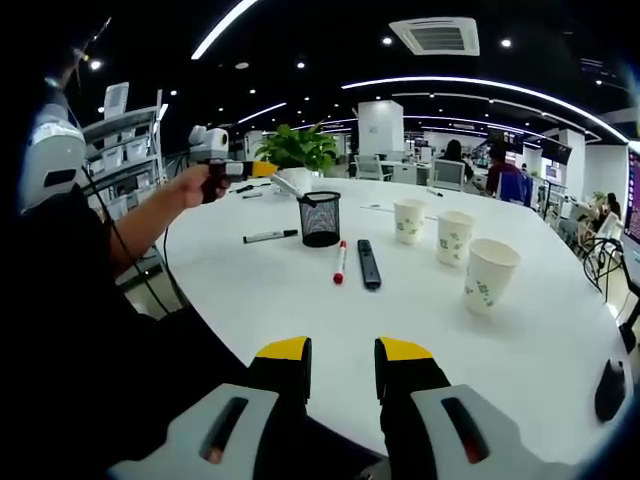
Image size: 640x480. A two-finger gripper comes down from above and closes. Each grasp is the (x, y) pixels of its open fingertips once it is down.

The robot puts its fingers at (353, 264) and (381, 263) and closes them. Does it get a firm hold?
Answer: Yes

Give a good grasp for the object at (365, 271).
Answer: [[354, 263], [380, 262]]

